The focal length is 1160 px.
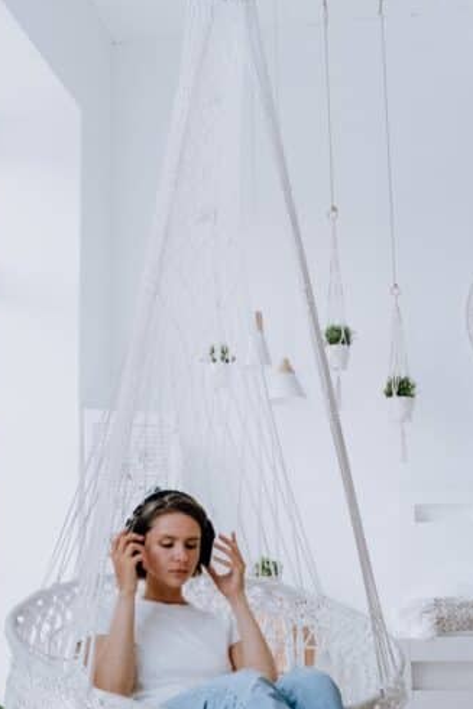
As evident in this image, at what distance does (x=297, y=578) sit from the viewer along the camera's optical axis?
3.02 meters

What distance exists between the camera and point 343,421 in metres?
5.17

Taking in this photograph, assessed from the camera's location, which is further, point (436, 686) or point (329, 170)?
point (329, 170)

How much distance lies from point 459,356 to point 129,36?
2252mm

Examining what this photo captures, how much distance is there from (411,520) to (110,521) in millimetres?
2766

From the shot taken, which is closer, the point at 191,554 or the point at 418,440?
the point at 191,554

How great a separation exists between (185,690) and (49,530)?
2.70 m

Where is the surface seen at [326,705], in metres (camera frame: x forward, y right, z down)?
(1.99, 0.15, 0.61)

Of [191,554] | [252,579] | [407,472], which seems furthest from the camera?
[407,472]

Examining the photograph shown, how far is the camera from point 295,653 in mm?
2923

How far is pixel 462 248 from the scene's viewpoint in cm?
527

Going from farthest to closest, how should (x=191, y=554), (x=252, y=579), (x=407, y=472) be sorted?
(x=407, y=472) > (x=252, y=579) > (x=191, y=554)

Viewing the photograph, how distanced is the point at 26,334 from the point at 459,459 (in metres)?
1.95

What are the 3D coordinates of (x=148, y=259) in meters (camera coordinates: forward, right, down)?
(2.56, -0.20, -0.21)

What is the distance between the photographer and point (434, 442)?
201 inches

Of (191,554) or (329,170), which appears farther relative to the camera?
(329,170)

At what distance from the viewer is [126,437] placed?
2.45 meters

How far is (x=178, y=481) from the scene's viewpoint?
493 cm

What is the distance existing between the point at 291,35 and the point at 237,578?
366cm

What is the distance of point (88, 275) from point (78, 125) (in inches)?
26.3

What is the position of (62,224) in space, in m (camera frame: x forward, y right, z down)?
(5.02, -0.75, -0.56)

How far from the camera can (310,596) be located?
303cm

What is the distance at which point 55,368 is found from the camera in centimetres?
488
